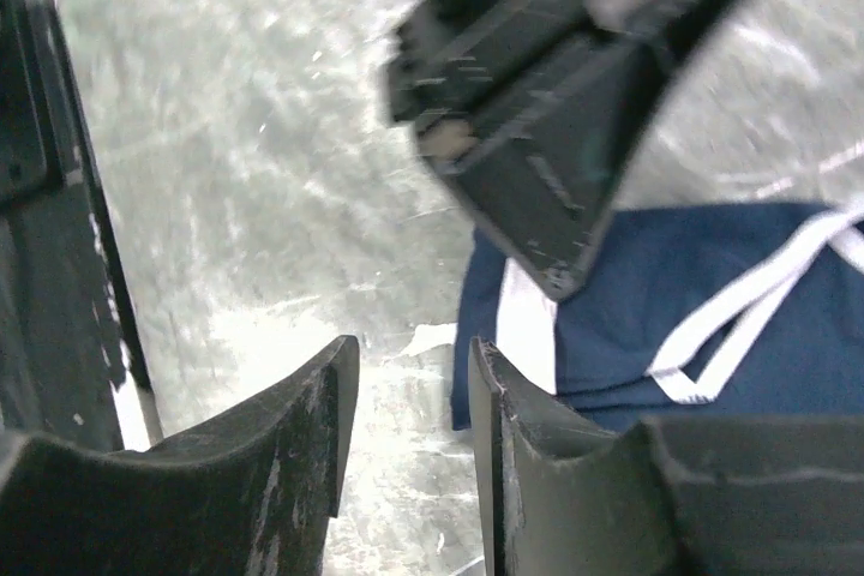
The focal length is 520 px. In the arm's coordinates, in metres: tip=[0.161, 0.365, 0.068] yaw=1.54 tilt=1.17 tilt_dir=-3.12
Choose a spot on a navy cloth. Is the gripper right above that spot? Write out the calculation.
Navy cloth: pixel (839, 359)
Going straight down, the gripper lands at: (438, 376)
Offset right in the picture ≈ 0.143 m
Offset up in the picture ≈ 0.003 m
Picture right, in the arm's axes = (cos(yaw), sin(yaw)) = (cos(1.54), sin(1.54)) = (0.031, 1.000)
Picture up, in the arm's axes = (-sin(yaw), cos(yaw)) = (-1.000, 0.031)
Move = offset right × picture right + offset up × picture up = 0.143 × (0.031, 1.000) + 0.003 × (-1.000, 0.031) = (0.001, 0.143) m
New position = tip + move = (0.161, 0.365) + (0.001, 0.143) = (0.162, 0.508) m
Length of the move = √(0.001² + 0.143²) = 0.143 m
Lined up (within 0.02 m)? 0.143 ≥ 0.02, so no
